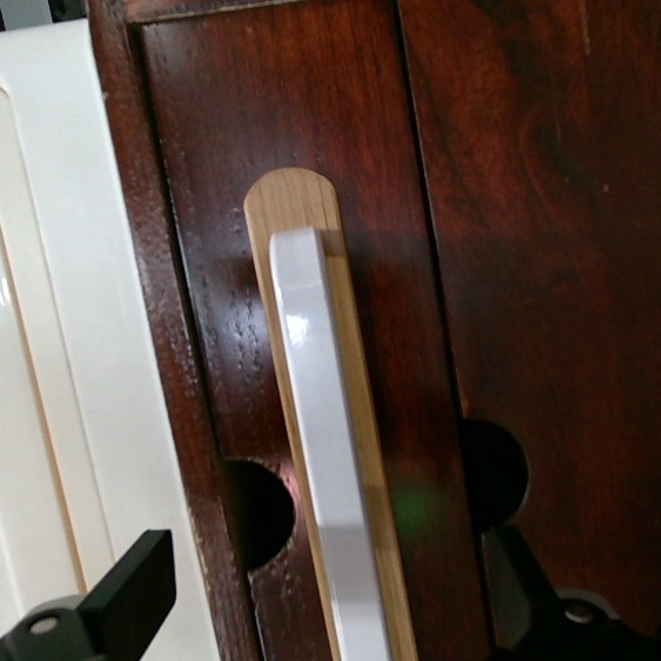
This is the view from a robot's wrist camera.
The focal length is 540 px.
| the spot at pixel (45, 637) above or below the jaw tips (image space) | Below. |
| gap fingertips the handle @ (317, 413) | 3.8 cm. |
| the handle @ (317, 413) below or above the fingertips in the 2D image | Above. |
